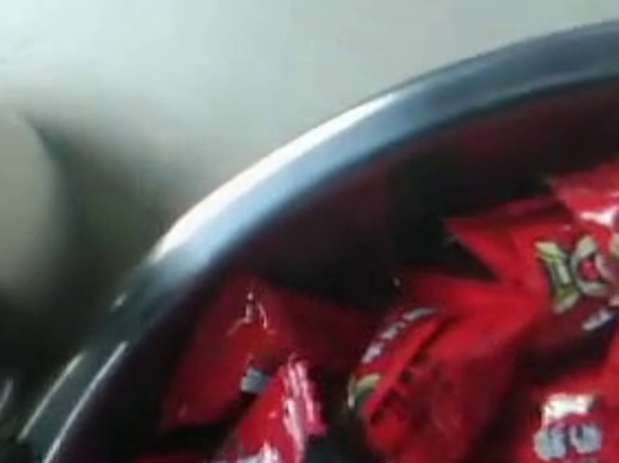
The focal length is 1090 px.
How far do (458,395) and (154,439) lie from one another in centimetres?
4.8

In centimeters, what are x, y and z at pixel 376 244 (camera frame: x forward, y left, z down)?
(16.8, -1.0, 0.2)

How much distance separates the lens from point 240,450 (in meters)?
0.158

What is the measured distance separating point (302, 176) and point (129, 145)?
0.057 metres

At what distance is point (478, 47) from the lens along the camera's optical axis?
0.581ft

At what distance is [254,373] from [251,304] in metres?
0.011

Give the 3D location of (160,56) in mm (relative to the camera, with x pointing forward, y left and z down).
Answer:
(192, 26, -31)

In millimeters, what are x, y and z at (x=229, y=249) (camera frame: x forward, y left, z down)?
(153, 11, 2)

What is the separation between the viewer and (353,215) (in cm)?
15.7

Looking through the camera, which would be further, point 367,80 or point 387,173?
point 367,80

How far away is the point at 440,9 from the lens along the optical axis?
7.02 inches

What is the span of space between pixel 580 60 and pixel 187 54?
0.249 ft

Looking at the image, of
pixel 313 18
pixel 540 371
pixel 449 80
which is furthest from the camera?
pixel 313 18

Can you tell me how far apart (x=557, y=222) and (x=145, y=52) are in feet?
0.259

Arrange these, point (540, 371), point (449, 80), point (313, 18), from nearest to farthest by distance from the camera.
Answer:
point (449, 80)
point (540, 371)
point (313, 18)

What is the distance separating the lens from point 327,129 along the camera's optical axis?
5.81 inches

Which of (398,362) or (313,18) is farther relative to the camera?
(313,18)

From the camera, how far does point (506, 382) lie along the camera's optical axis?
0.161 m

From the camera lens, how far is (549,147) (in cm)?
15.1

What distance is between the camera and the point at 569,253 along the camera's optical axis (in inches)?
6.12

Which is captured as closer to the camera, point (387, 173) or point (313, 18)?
point (387, 173)

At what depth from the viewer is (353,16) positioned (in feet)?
0.597

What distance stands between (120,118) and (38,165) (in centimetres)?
2.6
